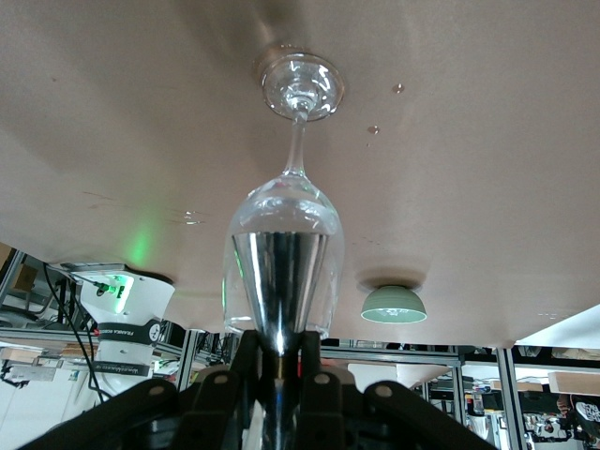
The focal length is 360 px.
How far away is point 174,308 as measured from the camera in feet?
3.703

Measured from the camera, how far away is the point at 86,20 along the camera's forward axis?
256 mm

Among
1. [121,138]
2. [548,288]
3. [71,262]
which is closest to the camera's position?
[121,138]

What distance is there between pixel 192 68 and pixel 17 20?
0.122 m

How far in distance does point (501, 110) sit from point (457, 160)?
73mm

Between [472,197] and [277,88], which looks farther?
[472,197]

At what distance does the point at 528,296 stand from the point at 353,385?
0.776 meters

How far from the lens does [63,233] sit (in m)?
0.629

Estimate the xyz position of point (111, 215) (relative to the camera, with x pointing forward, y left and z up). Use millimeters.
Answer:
(547, 290, 21)

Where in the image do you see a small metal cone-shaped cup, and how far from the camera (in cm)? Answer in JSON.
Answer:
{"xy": [281, 282], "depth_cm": 14.0}

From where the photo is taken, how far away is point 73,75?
0.302 metres

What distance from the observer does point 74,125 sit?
14.19 inches

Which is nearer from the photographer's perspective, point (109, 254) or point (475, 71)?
point (475, 71)

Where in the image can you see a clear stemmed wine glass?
(292, 192)

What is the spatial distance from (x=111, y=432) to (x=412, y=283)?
2.275 feet

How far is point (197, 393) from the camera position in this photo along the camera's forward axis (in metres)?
0.114

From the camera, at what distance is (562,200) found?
1.363 feet

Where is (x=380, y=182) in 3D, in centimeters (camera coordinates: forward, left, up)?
(41.3, -8.8, 5.3)

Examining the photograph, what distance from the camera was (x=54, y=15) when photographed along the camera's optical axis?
25.4 cm
